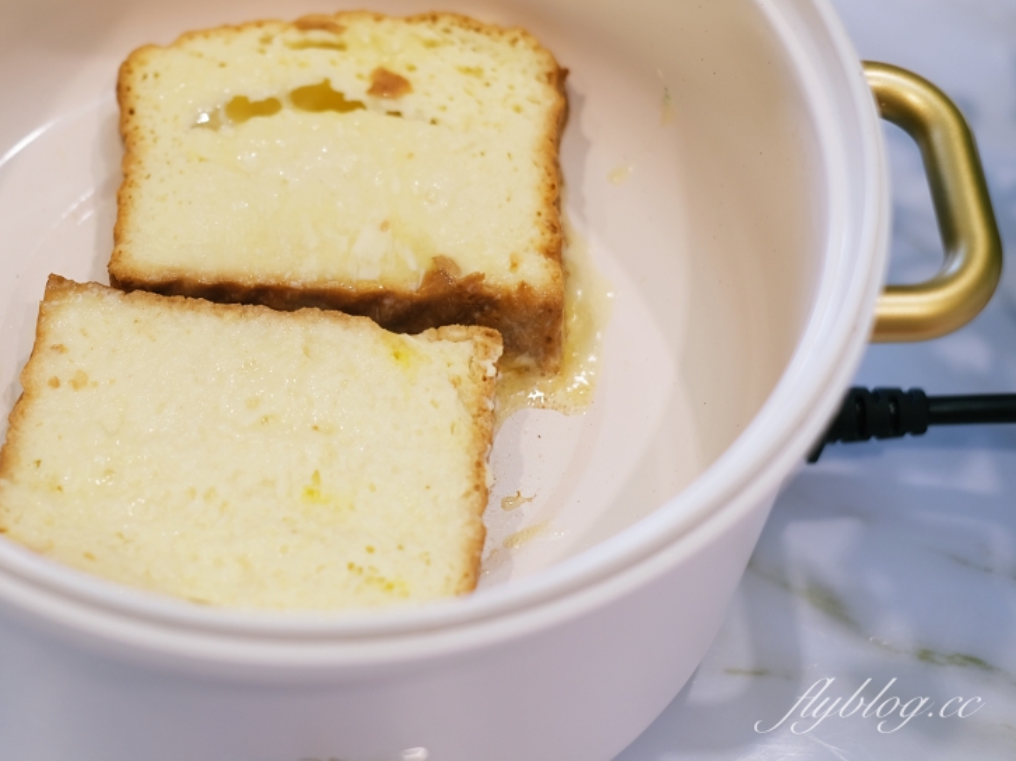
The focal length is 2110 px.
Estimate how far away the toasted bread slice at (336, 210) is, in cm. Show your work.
Opposite edges: (117, 193), (560, 193)
Real size ≈ 11.7 cm
Size in pixels = 560 - 117 = 443 px
Distance = focal length * real size / size in pixels = 2110 * 11.7 / 443 = 55.7 cm
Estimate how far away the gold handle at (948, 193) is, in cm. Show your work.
Opposite edges: (915, 73), (924, 340)
Real size ≈ 6.4 cm
Size in pixels = sqrt((924 - 915)^2 + (340 - 73)^2) = 267 px
Distance = focal length * real size / size in pixels = 2110 * 6.4 / 267 = 50.6 cm
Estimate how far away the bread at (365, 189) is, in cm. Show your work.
Opposite edges: (117, 192), (560, 189)
Real size ≈ 11.7 cm
Size in pixels = sqrt((560 - 117)^2 + (192 - 189)^2) = 443 px
Distance = focal length * real size / size in pixels = 2110 * 11.7 / 443 = 55.7 cm
